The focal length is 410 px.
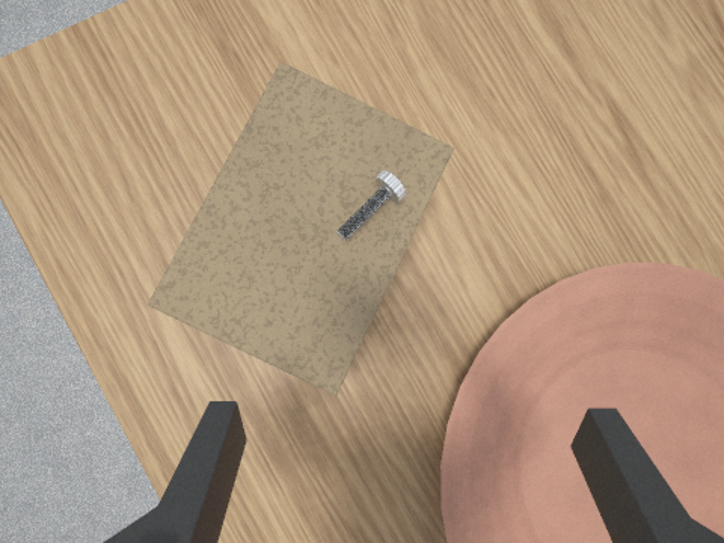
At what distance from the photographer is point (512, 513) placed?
0.817ft

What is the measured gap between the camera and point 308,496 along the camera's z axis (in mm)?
249

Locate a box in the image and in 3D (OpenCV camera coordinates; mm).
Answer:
(285, 222), at (-33, -21, 175)

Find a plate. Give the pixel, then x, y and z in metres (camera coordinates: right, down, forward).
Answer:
(676, 391), at (0.201, 0.077, 0.267)

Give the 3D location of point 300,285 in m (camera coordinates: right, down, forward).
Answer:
(-0.026, 0.006, 0.173)

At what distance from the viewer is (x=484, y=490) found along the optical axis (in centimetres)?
24.4

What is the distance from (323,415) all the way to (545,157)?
22.3 centimetres

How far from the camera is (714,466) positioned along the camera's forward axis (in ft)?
0.866

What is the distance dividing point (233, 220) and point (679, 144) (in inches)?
11.98

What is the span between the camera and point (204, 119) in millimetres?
265

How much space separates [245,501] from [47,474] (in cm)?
115.3

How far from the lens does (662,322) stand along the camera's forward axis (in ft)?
0.866

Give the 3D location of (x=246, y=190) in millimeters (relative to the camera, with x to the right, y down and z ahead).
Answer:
(-49, -34, 175)

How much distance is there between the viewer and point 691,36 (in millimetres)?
296

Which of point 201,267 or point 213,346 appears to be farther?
point 213,346

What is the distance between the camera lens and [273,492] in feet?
0.812

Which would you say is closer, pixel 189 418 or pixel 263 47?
pixel 189 418

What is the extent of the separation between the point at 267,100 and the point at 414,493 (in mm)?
234

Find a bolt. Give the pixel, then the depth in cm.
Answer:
[385,192], 17.0 cm
